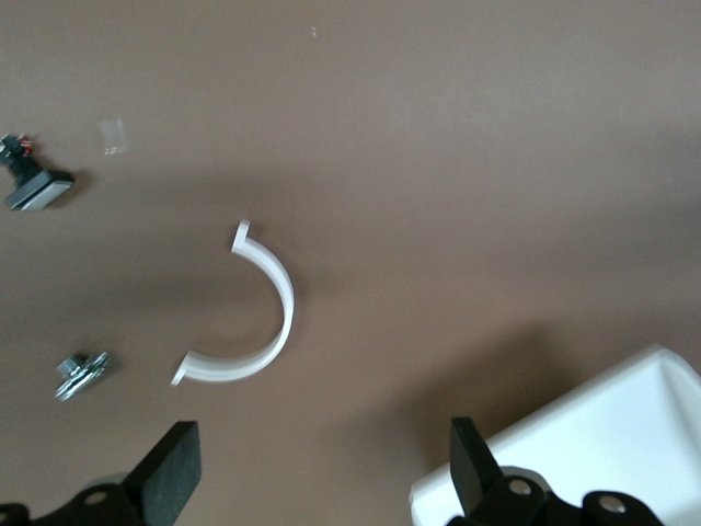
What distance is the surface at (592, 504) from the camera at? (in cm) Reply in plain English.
Along the camera's viewing axis, the surface at (592, 504) is 9.8cm out.
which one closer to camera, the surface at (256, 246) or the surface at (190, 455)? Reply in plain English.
When the surface at (256, 246) and the surface at (190, 455) are compared by distance to the camera, the closer is the surface at (190, 455).
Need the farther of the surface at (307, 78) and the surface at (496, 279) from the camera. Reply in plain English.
Of the surface at (307, 78) and the surface at (496, 279), the one with the larger depth is the surface at (496, 279).
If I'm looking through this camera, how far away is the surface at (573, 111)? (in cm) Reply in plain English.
In camera coordinates, the surface at (573, 111) has a depth of 43.0cm.
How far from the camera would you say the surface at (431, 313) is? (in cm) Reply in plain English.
Along the camera's viewing axis, the surface at (431, 313) is 48.5cm out.
